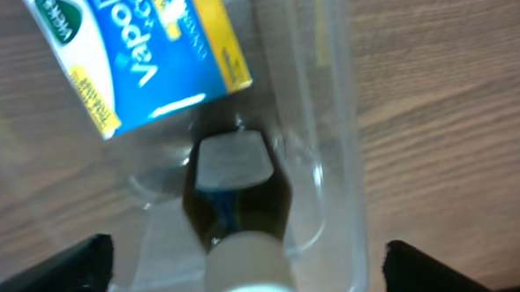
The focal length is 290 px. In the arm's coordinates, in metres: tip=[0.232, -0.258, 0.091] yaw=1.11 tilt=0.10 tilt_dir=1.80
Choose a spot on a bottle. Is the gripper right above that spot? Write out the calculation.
Bottle: at (237, 196)
Where the gripper would land: (244, 251)
Gap right in the image ≈ 0.000 m
Gap up in the image ≈ 0.005 m
Image right, in the arm's axes = (cos(yaw), sin(yaw)) = (cos(1.11), sin(1.11)) = (0.445, 0.896)
Image up, in the arm's axes = (-sin(yaw), cos(yaw)) = (-0.896, 0.445)
Move = gap right × image right + gap up × image up = 0.000 × (0.445, 0.896) + 0.005 × (-0.896, 0.445) = (-0.004, 0.002) m
Goal = tip + move = (0.232, -0.258) + (-0.004, 0.002) = (0.228, -0.256) m
Distance to move = √((-0.004)² + 0.002²) = 0.004 m
Lined up (within 0.02 m)? 0.004 < 0.02, so yes
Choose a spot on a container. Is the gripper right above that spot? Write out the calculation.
Container: at (63, 185)
Where the gripper would land: (244, 251)
Gap right in the image ≈ -0.115 m
Gap up in the image ≈ -0.028 m (measured parallel to the ground, though from here the point appears above the landing spot)
Image right, in the arm's axes = (cos(yaw), sin(yaw)) = (cos(1.11), sin(1.11)) = (0.445, 0.896)
Image up, in the arm's axes = (-sin(yaw), cos(yaw)) = (-0.896, 0.445)
Move = gap right × image right + gap up × image up = -0.115 × (0.445, 0.896) + (-0.028) × (-0.896, 0.445) = (-0.026, -0.116) m
Goal = tip + move = (0.232, -0.258) + (-0.026, -0.116) = (0.206, -0.374) m
Distance to move = √((-0.026)² + (-0.116)²) = 0.119 m
Lined up (within 0.02 m)? 0.119 ≥ 0.02, so no
